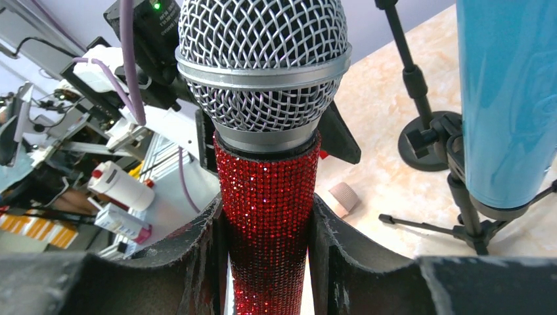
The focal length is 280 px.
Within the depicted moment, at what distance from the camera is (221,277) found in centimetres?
10.4

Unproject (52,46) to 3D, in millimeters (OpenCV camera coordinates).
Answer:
(-546, -272, 677)

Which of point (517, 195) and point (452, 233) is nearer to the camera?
point (517, 195)

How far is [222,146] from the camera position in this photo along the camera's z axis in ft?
0.31

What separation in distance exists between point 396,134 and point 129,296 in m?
0.51

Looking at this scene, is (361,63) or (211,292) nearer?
(211,292)

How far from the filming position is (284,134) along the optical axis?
0.278ft

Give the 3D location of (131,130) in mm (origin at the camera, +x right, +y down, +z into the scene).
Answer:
(-697, -138, 1332)

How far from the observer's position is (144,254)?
74 mm

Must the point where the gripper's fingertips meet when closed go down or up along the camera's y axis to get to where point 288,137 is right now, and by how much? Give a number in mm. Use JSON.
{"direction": "up", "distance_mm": 27}

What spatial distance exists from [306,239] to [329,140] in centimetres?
14.9

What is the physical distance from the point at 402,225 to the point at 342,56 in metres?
0.38

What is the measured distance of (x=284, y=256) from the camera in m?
0.12

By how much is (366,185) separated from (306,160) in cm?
40.3

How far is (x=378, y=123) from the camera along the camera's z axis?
0.54m

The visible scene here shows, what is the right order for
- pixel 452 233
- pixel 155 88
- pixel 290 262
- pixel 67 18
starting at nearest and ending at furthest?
pixel 290 262 → pixel 155 88 → pixel 452 233 → pixel 67 18

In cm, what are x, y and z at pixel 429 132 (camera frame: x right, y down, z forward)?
(10.5, -1.9, 19.6)

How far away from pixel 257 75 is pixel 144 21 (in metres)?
0.21

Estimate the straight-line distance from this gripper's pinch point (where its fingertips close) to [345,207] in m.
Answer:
0.30

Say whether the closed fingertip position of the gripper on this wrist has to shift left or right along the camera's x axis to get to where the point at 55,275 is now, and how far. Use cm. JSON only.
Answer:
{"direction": "left", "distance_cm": 2.2}

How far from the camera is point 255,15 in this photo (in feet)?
0.22

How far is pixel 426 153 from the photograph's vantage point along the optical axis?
0.20 metres

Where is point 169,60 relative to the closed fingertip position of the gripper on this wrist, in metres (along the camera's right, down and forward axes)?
(-0.097, -0.112, 0.112)

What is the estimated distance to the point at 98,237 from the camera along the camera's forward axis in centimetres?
271.0

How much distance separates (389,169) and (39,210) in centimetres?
339.0

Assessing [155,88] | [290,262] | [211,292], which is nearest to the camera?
[211,292]

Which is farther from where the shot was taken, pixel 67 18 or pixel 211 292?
pixel 67 18
